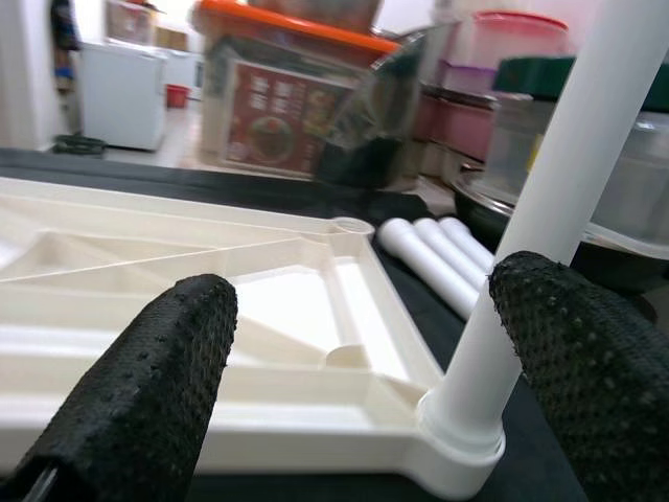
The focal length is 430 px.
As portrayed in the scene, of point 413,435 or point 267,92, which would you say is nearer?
point 413,435

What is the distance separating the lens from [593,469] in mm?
68

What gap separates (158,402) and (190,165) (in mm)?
805

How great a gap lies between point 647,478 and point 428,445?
193mm

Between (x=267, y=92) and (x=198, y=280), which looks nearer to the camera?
(x=198, y=280)

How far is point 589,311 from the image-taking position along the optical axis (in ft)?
0.239

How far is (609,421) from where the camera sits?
0.211 ft

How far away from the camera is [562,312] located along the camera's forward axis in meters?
0.076

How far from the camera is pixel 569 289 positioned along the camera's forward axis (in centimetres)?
7.9

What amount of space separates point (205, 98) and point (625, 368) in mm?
836

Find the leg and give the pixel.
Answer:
[544, 199]

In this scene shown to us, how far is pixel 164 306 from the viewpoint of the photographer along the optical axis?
78 millimetres

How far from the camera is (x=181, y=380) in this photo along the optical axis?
0.067 m

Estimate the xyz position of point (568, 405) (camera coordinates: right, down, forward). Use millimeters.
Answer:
(40, 27, 74)

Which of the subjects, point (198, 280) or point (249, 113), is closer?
point (198, 280)

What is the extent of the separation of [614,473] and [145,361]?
0.238 feet

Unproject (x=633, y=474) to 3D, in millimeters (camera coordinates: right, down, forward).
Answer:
(43, 32, 61)

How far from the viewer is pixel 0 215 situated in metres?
0.414
